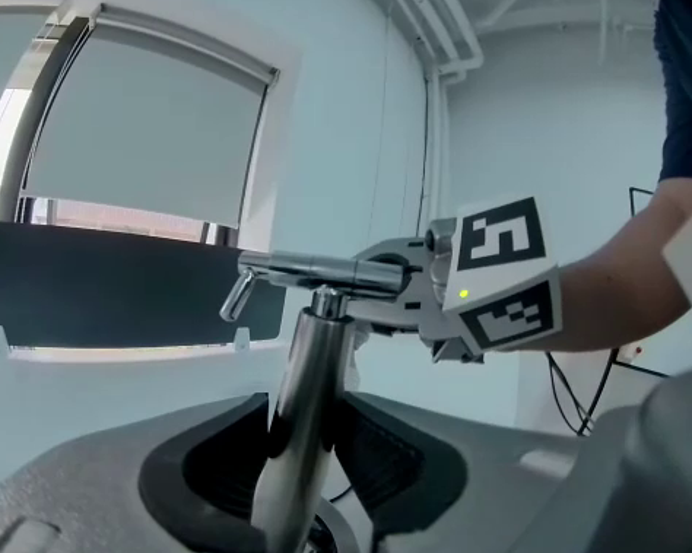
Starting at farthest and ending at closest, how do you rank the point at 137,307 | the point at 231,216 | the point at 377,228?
the point at 377,228
the point at 231,216
the point at 137,307

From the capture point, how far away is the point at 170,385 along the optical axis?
28.5cm

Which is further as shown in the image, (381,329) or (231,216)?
(231,216)

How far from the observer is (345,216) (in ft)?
2.847

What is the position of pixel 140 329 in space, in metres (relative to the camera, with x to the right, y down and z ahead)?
(-0.414, 0.105, 0.325)

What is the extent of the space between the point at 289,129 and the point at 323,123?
170 millimetres

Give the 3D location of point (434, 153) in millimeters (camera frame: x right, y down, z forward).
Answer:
(625, -840, 1408)

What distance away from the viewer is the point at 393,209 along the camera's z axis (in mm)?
1164

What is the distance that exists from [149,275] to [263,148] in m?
0.594

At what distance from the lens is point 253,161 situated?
0.724 metres

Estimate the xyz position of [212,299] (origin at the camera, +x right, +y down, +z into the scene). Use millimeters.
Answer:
(-302, 52, 441)

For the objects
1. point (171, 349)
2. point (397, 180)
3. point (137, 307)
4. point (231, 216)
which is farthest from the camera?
point (397, 180)

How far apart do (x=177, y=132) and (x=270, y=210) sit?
1.367ft

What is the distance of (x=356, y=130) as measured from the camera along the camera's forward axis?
87.2 cm

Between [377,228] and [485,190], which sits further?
[485,190]

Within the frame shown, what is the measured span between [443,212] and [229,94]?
1420 millimetres

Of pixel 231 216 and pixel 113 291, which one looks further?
pixel 231 216

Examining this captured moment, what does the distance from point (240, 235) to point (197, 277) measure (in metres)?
0.376

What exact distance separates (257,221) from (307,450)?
2.282 ft

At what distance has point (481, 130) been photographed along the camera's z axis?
143.5cm

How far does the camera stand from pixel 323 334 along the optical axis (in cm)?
8.4

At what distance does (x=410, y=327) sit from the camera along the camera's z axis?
0.162 meters

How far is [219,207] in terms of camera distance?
0.664 meters
